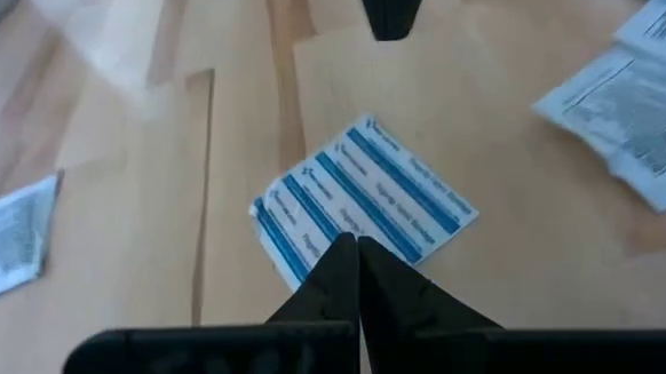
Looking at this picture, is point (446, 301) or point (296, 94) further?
point (296, 94)

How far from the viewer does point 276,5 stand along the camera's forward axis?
0.703ft

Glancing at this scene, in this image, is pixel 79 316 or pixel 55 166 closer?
pixel 79 316

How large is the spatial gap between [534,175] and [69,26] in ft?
1.042

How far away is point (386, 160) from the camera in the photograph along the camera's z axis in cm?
13.9

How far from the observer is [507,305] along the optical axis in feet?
0.341

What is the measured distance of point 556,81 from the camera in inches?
5.53

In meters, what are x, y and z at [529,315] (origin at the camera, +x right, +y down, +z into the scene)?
(0.054, 0.035, 0.101)

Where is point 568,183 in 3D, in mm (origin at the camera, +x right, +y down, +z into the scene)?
(75, -1, 118)

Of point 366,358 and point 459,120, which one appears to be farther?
point 459,120

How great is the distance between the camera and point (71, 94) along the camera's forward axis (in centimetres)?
21.5

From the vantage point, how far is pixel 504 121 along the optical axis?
0.136 meters

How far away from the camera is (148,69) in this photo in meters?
0.210

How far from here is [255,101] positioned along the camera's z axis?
174 millimetres

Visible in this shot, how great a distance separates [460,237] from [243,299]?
0.241ft

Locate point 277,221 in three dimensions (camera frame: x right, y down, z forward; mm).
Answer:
(-20, 13, 136)

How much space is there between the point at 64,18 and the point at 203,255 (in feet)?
0.847

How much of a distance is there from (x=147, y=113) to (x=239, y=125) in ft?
0.191

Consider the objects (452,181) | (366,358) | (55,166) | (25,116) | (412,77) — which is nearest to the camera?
(366,358)

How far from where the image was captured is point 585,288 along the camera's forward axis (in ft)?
0.334

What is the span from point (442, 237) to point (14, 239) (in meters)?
0.181

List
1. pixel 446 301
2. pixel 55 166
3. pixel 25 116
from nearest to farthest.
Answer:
1. pixel 446 301
2. pixel 55 166
3. pixel 25 116

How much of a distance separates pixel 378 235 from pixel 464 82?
7.4cm
